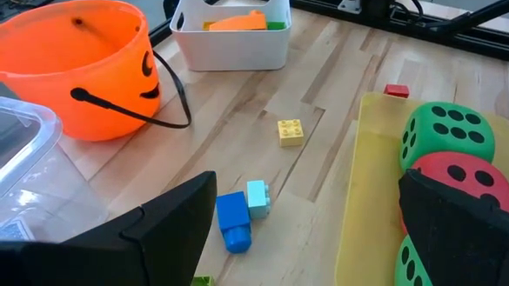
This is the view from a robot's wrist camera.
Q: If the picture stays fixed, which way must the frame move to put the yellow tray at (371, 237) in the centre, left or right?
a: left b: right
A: b
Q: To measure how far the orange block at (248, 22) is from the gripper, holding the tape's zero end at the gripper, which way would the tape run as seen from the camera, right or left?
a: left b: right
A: a
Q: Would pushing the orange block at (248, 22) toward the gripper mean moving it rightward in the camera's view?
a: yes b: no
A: a
